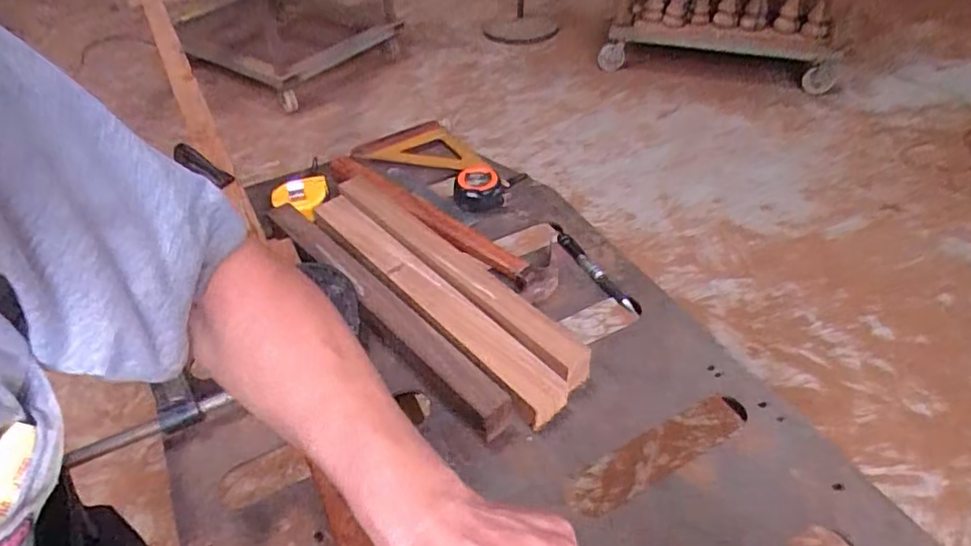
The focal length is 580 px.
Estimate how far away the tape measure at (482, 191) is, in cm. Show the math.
Edges: (453, 188), (504, 188)
Actual size ≈ 6.9 cm
Size in the image = 504 − 453 = 51 px
Depth = focal length × actual size ÷ size in the image = 580 × 6.9 ÷ 51 = 78.5 cm
